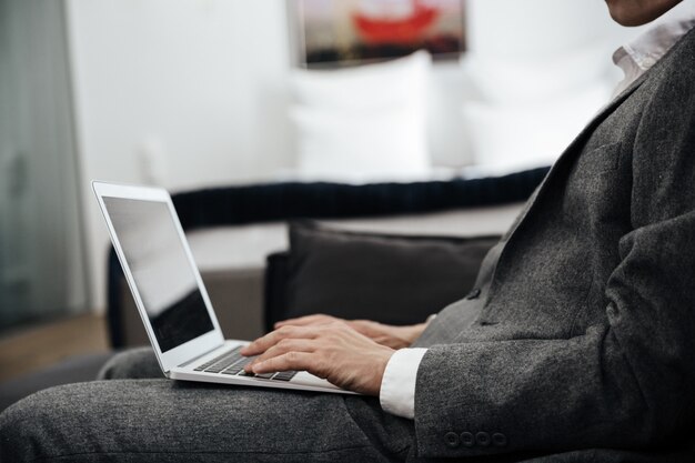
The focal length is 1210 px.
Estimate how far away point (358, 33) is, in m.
4.629
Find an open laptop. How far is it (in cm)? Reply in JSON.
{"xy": [179, 293], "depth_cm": 146.1}
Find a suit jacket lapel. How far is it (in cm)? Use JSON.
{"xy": [577, 146], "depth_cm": 126.4}
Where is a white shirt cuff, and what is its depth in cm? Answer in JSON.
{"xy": [401, 382], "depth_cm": 119.4}
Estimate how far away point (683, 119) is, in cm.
113.3
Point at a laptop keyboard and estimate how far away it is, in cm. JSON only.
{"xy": [238, 366], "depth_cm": 131.1}
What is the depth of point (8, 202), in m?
4.071
